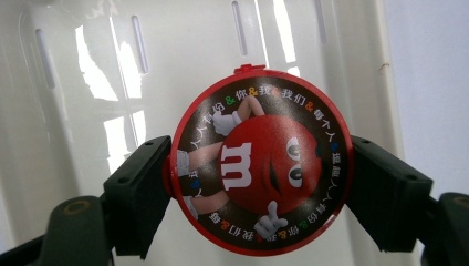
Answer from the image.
For a two-finger grasp, how wide is the round red candy tin? Report lengths in millimetres. Answer: 60 millimetres.
Find the depth of the round red candy tin. Report lengths in millimetres. Answer: 77 millimetres.
